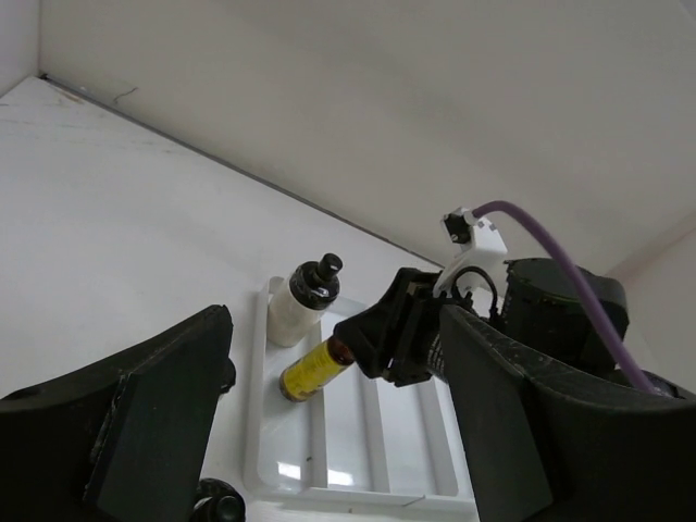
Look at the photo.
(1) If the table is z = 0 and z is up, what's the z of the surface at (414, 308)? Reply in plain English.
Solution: The surface at (414, 308) is 24.1 centimeters above the table.
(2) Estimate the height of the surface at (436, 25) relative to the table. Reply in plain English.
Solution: Measured up from the table, the surface at (436, 25) is at 35.0 centimeters.
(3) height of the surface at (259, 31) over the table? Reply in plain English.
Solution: Measured up from the table, the surface at (259, 31) is at 21.5 centimeters.
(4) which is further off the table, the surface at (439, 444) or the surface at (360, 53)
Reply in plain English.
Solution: The one that's higher is the surface at (360, 53).
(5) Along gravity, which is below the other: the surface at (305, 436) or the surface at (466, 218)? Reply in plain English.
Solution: The one that's lower is the surface at (305, 436).
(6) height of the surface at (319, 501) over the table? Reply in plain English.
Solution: The surface at (319, 501) is 0.0 centimeters above the table.
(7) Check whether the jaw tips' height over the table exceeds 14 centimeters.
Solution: yes
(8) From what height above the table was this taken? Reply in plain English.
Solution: The camera is 43.9 centimeters above the table.
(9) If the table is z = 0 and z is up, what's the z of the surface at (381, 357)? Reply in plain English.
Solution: The surface at (381, 357) is 19.1 centimeters above the table.
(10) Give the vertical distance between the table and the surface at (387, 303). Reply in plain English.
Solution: Relative to the table, the height of the surface at (387, 303) is 21.9 centimeters.
